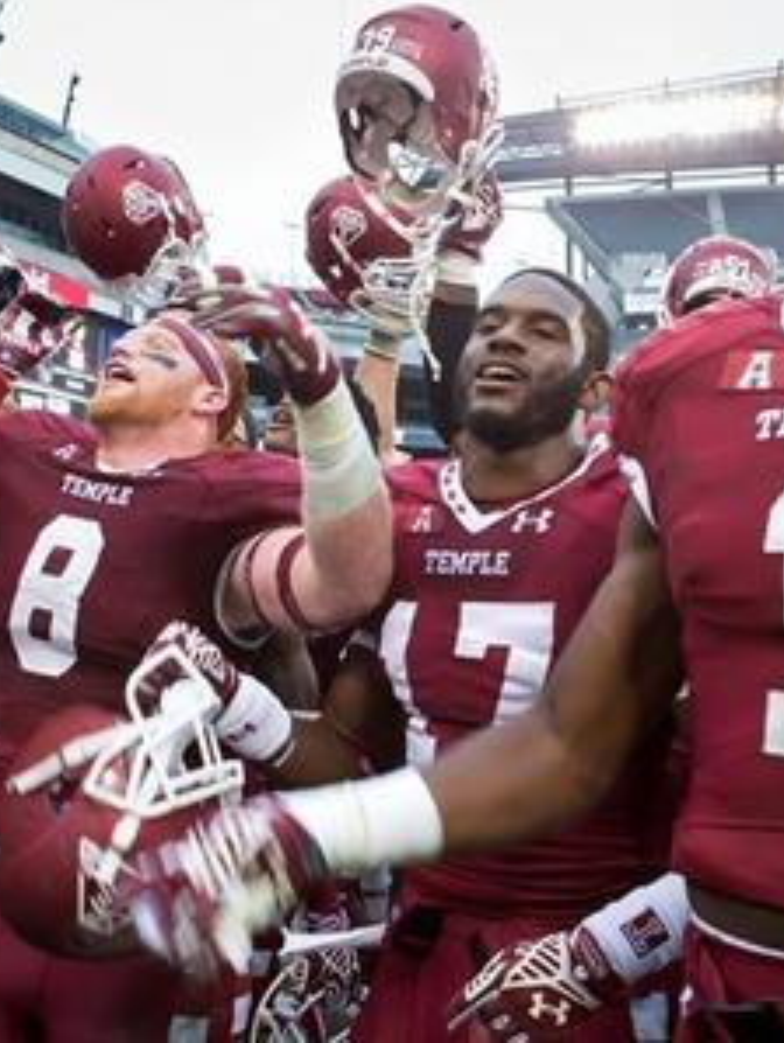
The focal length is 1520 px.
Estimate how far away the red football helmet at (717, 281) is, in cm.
439.1
